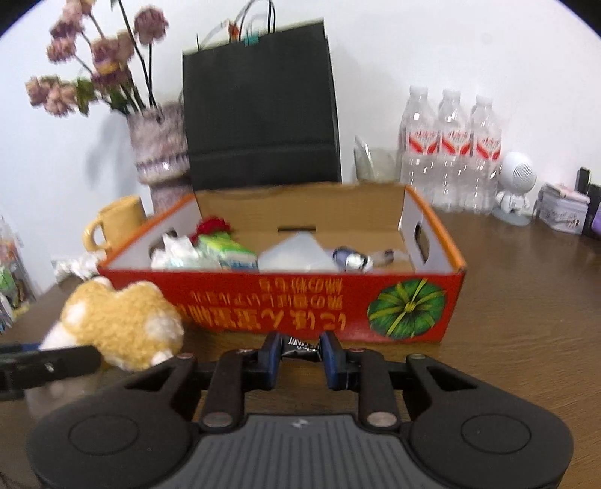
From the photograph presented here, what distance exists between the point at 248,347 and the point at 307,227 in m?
0.230

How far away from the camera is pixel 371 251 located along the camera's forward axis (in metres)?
0.345

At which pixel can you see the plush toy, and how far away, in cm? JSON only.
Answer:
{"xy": [120, 320], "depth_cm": 13.4}

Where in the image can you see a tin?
[561,213]

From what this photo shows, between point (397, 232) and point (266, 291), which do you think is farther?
point (397, 232)

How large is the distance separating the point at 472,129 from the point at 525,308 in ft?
1.062

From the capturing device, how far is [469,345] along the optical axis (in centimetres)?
19.9

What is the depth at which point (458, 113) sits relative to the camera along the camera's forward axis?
1.206 ft

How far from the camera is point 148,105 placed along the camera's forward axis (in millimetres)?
447

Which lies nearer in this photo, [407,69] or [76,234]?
[407,69]

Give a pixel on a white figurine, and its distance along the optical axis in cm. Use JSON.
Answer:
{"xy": [514, 184], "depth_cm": 37.9}

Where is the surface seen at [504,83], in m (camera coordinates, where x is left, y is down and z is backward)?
(-0.384, -0.356, -0.331)

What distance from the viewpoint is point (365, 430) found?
5.3 cm

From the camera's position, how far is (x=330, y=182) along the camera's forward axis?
1.336 feet

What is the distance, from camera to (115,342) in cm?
13.0

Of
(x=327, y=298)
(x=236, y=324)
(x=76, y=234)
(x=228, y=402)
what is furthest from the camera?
(x=76, y=234)

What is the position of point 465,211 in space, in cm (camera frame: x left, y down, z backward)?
(-31.2, -11.4, -46.1)

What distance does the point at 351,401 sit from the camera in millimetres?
172

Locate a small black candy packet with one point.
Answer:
(302, 344)

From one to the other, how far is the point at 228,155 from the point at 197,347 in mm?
322

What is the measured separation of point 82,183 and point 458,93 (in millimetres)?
991
